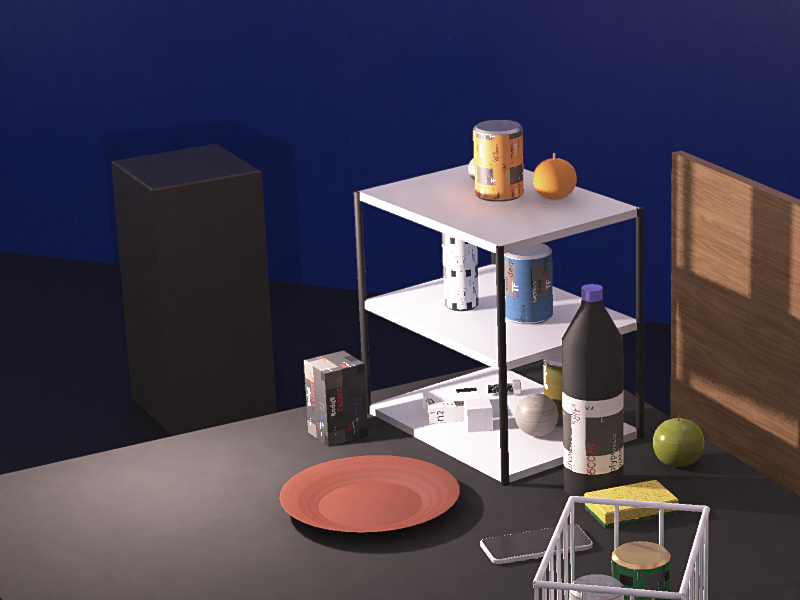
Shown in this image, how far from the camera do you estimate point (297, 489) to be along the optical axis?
317.4cm

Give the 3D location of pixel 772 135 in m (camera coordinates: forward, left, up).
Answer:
(5.443, -0.937, 0.414)

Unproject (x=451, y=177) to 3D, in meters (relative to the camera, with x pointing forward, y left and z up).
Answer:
(3.403, -0.081, 0.193)

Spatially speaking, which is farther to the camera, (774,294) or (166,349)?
(166,349)

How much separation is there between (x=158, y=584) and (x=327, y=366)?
533mm

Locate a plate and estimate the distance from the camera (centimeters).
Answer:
[369,493], 318.1 centimeters

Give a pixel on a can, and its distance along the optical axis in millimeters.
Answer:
(498,160), 3248 millimeters

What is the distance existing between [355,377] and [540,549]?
0.502 meters

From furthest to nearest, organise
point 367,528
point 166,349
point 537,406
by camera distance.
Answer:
point 166,349 > point 537,406 > point 367,528

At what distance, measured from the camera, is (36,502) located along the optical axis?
10.517ft

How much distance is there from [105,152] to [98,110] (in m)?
0.125

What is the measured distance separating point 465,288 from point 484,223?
0.600ft

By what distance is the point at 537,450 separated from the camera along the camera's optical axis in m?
3.282

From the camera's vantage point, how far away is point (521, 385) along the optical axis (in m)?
3.528

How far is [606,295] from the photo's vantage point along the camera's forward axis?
5773 mm

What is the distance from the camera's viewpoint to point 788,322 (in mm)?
3487

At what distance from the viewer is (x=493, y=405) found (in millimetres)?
3453

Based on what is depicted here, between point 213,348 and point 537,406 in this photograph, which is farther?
point 213,348

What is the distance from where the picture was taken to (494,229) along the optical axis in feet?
10.332
